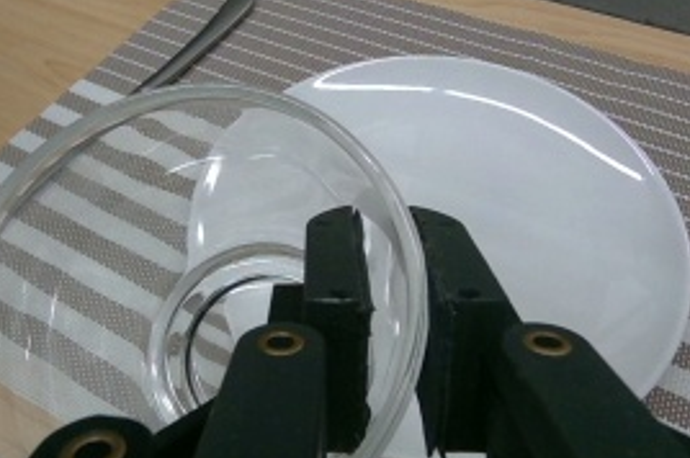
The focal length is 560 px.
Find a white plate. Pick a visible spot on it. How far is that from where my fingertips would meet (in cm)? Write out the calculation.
Where the fingertips would meet: pixel (374, 250), depth ≈ 11.2 cm
White plate: pixel (498, 147), depth ≈ 26.8 cm
Ahead = object depth - fingertip depth = 26.8 - 11.2 = 15.6 cm
Right of the fingertips ≈ 7.1 cm
Down from the fingertips ≈ -4.0 cm
Straight-line distance = sqrt(ahead^2 + right^2 + down^2) = sqrt(15.6^2 + 7.1^2 + (-4.0)^2) = 17.6 cm
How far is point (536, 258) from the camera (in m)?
0.23
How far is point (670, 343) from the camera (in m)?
0.20
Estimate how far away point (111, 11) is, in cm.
36.2
